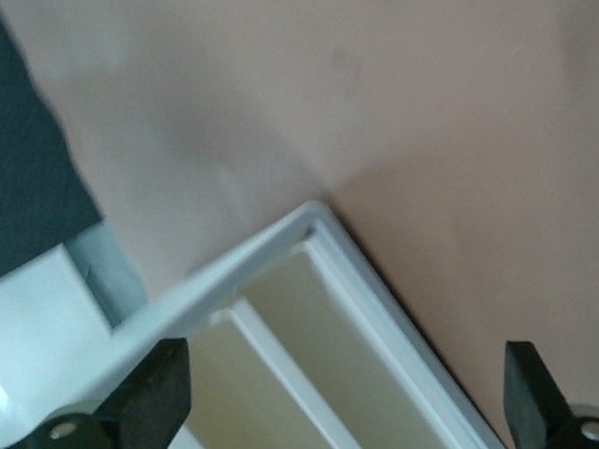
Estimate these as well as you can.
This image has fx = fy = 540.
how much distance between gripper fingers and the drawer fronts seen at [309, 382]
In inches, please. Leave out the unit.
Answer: 7.1
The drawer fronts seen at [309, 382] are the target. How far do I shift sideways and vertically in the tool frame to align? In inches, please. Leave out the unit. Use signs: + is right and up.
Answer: [-1.3, -3.3]
